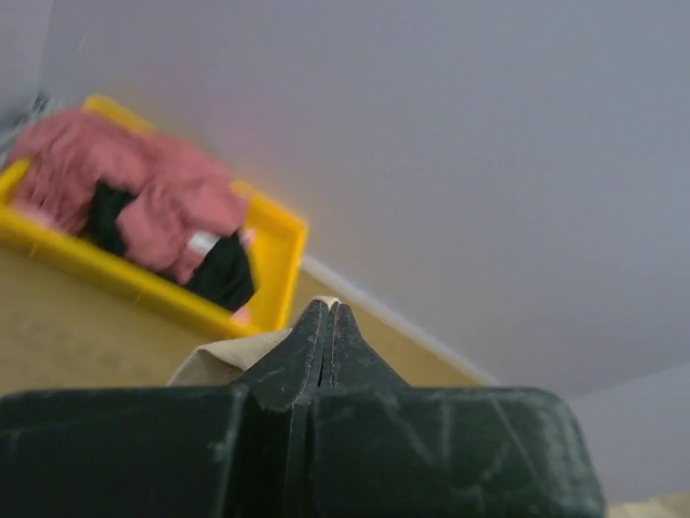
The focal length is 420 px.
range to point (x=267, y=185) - 0.694 m
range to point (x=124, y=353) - 0.477 m
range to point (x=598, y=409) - 0.908 m
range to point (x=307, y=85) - 0.563 m
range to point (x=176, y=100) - 0.615 m
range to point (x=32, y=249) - 0.455 m
